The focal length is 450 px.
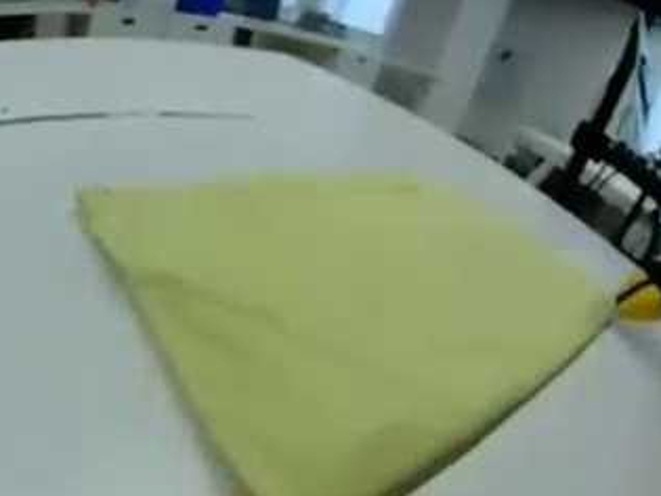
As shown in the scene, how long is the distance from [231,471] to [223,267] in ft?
0.347

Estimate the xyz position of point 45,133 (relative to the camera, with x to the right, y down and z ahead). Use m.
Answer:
(-0.229, -0.104, 0.304)

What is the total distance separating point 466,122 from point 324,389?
203.60 inches

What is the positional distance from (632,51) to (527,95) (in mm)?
4216

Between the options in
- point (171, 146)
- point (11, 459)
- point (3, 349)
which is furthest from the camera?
point (171, 146)

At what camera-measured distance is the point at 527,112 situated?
434.3 cm

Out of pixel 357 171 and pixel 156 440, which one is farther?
pixel 357 171

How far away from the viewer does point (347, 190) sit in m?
0.348

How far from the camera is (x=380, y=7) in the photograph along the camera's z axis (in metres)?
4.518

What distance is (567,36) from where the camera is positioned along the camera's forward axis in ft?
12.836

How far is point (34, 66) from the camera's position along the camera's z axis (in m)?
0.501

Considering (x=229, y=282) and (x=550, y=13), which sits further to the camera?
(x=550, y=13)

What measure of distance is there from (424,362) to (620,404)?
0.153 metres

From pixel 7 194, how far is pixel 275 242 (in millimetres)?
167

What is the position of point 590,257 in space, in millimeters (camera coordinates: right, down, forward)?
(315, -1, 476)

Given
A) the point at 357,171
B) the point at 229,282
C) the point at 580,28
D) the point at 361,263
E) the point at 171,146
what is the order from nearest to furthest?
1. the point at 229,282
2. the point at 361,263
3. the point at 171,146
4. the point at 357,171
5. the point at 580,28

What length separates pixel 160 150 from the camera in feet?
1.066

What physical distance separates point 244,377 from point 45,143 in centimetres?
26.4

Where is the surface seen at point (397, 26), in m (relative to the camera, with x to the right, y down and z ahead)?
(0.729, -2.382, 4.307)

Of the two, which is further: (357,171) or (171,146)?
(357,171)

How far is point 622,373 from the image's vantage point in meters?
0.262

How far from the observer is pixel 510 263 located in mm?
339

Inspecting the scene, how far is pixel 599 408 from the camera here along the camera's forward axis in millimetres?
215
